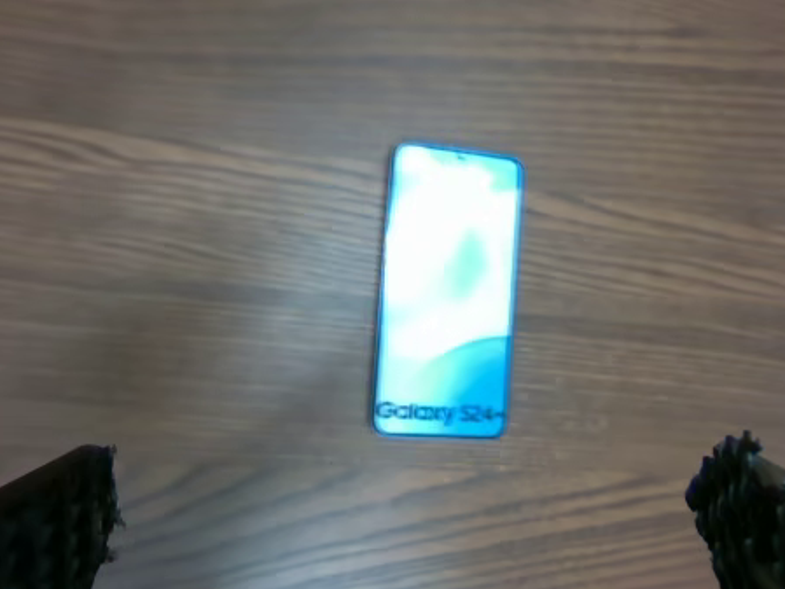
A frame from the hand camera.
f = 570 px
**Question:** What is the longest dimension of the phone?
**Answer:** 15.6cm.

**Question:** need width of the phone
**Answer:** 7.6cm.

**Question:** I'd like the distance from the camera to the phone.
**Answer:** 31.4cm.

